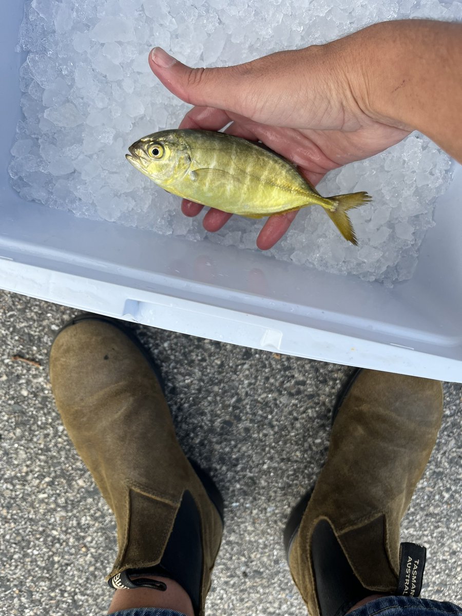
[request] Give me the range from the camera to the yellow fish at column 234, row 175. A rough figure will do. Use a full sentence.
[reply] The distance between the camera and the yellow fish at column 234, row 175 comes out to 37 centimeters.
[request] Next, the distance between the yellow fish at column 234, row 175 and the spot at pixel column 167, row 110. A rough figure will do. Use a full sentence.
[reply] In the real scene, the yellow fish at column 234, row 175 and the spot at pixel column 167, row 110 are separated by 10 centimeters, point to point.
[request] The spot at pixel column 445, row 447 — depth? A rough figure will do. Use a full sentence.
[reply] Relative to the camera, the spot at pixel column 445, row 447 sits at a depth of 50 centimeters.
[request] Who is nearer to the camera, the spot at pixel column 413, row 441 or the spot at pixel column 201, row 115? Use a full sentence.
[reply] Depth-wise, of the spot at pixel column 413, row 441 and the spot at pixel column 201, row 115, the nearer is the spot at pixel column 201, row 115.
